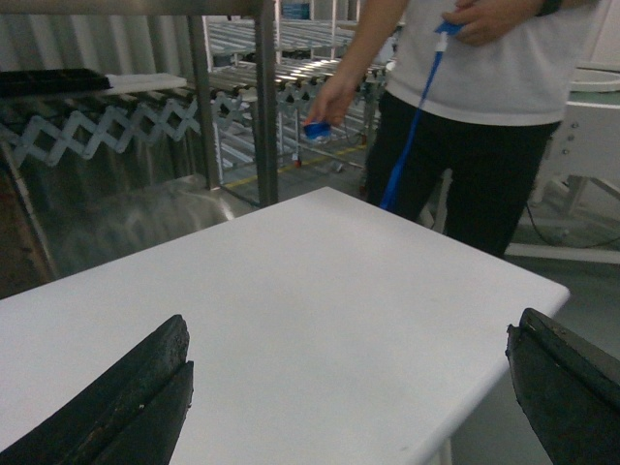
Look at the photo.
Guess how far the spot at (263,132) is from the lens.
The spot at (263,132) lies at roughly 109.3cm from the camera.

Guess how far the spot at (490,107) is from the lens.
The spot at (490,107) lies at roughly 81.2cm from the camera.

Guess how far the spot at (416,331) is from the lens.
The spot at (416,331) lies at roughly 47.1cm from the camera.

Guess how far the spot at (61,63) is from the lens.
The spot at (61,63) lies at roughly 174.2cm from the camera.

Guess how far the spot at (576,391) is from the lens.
The spot at (576,391) lies at roughly 7.7cm from the camera.

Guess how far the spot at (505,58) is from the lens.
The spot at (505,58) lies at roughly 75.7cm from the camera.

